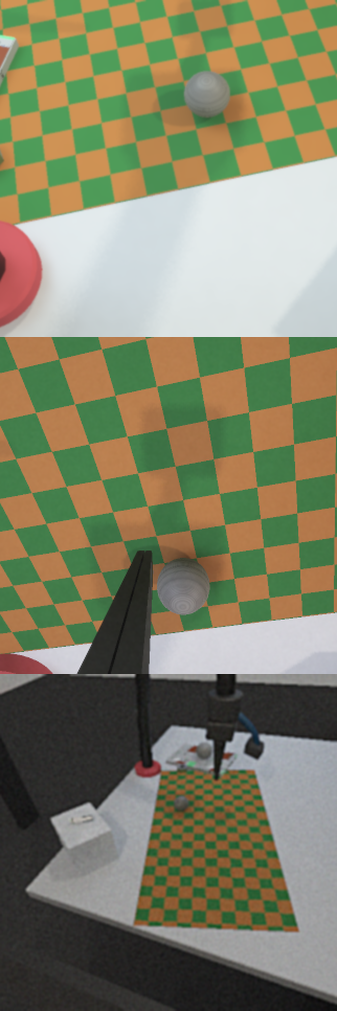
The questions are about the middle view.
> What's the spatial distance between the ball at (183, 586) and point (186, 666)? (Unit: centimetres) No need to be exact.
Measured in 3D, the distance from the ball at (183, 586) to point (186, 666) is 15 centimetres.
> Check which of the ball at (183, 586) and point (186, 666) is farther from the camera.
Comparing the ball at (183, 586) with point (186, 666), the object at greater depth is point (186, 666).
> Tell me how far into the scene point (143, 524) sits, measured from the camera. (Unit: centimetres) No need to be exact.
Point (143, 524) has a depth from the camera of 22 centimetres.
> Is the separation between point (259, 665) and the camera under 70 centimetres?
Yes.
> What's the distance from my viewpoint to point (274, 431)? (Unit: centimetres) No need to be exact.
Looking through the camera, point (274, 431) is about 18 centimetres away.
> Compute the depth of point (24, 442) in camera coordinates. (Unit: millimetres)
Seen from the camera, point (24, 442) lies at a depth of 197 millimetres.
